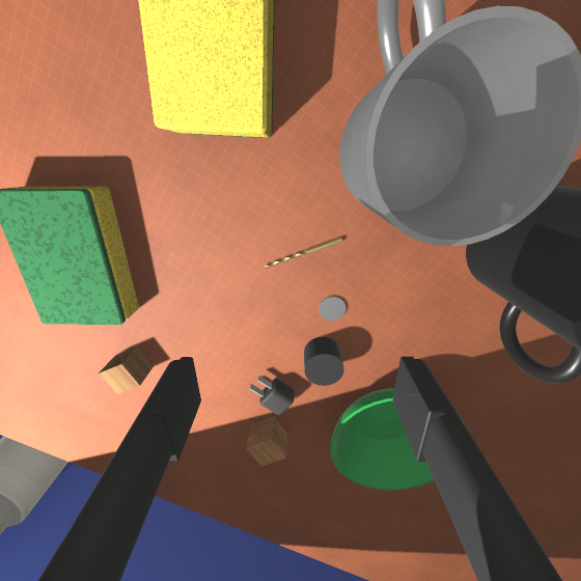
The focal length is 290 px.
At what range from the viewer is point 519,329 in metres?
0.246

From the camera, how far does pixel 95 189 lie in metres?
0.194

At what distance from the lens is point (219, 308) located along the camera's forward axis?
0.807 feet

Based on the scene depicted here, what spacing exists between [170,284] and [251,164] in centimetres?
11.6

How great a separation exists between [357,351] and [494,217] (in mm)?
157

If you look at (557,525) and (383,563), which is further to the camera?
(383,563)

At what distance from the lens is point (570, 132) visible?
11.5 cm

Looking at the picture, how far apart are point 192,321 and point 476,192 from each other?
22.7cm

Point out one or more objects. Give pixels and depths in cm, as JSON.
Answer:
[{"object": "cap", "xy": [323, 361], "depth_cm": 23.5}, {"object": "mug", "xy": [465, 122], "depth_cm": 18.1}, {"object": "sponge", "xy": [211, 65], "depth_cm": 14.4}, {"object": "plug", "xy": [274, 394], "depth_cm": 25.8}, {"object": "coin", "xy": [332, 308], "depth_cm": 24.1}, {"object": "bowl", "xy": [377, 445], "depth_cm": 29.8}]

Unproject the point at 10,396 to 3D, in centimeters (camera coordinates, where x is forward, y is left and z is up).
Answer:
(29.5, 28.7, -10.9)

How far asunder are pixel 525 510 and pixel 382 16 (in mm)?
513

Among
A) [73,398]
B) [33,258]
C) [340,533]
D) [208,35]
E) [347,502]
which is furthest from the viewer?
[340,533]

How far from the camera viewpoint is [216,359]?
268mm

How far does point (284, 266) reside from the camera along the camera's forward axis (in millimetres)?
228

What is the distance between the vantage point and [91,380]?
28.3 centimetres

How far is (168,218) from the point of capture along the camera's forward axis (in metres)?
0.215

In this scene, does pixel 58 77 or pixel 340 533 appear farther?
pixel 340 533

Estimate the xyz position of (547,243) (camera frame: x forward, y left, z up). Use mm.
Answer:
(150, -134, 25)
